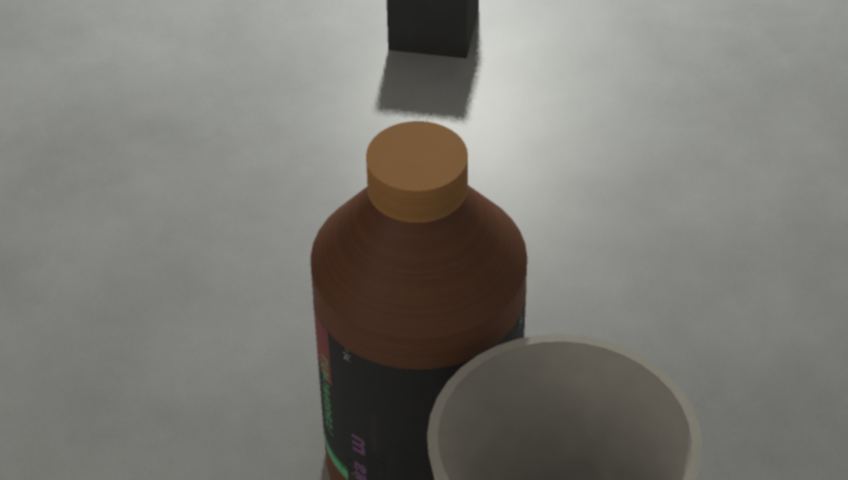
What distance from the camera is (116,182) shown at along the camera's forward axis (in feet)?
2.411

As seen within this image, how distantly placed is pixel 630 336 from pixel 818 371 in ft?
0.226

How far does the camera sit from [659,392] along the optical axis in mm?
546

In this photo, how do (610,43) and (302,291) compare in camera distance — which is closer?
(302,291)

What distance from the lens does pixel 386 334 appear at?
1.791 ft

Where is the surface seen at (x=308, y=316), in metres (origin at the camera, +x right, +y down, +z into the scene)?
(-0.043, 0.029, 0.684)

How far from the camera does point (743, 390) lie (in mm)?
657

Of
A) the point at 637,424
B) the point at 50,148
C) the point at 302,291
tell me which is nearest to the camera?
the point at 637,424

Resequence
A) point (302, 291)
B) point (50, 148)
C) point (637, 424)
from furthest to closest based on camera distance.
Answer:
point (50, 148) → point (302, 291) → point (637, 424)

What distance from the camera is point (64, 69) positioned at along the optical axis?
30.86 inches

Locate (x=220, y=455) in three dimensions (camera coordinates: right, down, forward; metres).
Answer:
(-0.071, 0.075, 0.639)

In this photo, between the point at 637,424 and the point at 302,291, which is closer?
the point at 637,424

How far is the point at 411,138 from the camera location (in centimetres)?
54.2

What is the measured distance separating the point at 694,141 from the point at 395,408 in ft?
0.767

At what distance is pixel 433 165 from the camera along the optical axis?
0.534 m

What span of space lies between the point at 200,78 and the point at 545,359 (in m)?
0.277

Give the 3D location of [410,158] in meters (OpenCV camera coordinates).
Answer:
(-0.004, -0.024, 0.536)

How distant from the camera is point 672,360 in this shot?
667mm

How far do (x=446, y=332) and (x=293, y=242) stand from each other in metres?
0.177

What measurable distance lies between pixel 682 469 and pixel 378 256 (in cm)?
10.9

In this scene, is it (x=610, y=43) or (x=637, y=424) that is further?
(x=610, y=43)

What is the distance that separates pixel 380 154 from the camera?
0.538 metres

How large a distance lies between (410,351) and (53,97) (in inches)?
11.22
